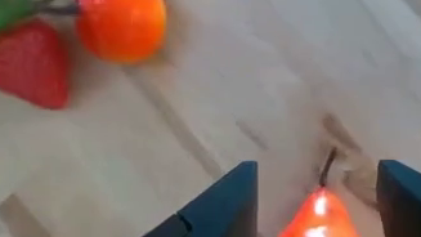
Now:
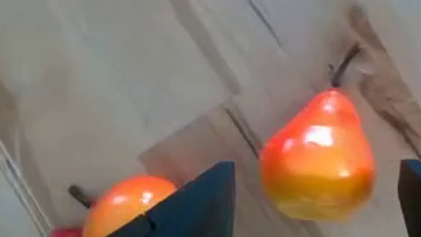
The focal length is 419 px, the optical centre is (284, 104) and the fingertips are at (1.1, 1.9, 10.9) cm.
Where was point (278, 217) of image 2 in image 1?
out of view
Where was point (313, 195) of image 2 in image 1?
out of view
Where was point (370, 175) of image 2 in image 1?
out of view
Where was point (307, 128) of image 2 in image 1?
[305, 229]
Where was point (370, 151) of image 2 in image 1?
out of view
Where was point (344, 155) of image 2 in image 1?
out of view
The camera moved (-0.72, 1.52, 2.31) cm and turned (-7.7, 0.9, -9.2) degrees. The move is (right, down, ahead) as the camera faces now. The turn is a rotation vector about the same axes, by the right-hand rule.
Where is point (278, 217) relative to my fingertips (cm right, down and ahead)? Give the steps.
Same point in image 1: out of view, so can't triangulate
Estimated depth ≈ 13.4 cm
Right of the camera = (x - centre x) · depth / focal length = (278 - 284) · 13.4 / 419 = -0.2 cm
Down from the camera = (y - centre y) · depth / focal length = (217 - 104) · 13.4 / 419 = 3.6 cm
From the fingertips = (right, down, depth) - fingertips = (-0.2, 3.6, 13.4) - (1.1, 1.9, 10.9) = (-1.3, 1.7, 2.5) cm
Is that point where the fingertips would close? no
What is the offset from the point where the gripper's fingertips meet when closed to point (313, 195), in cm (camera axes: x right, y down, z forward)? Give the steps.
Same point in image 1: out of view, so can't triangulate
Estimated depth ≈ 10.6 cm
Right of the camera = (x - centre x) · depth / focal length = (313 - 284) · 10.6 / 419 = 0.7 cm
Down from the camera = (y - centre y) · depth / focal length = (195 - 104) · 10.6 / 419 = 2.3 cm
From the fingertips = (right, down, depth) - fingertips = (0.7, 2.3, 10.6) - (1.1, 1.9, 10.9) = (-0.4, 0.4, -0.3) cm
Is that point where the fingertips would close? yes
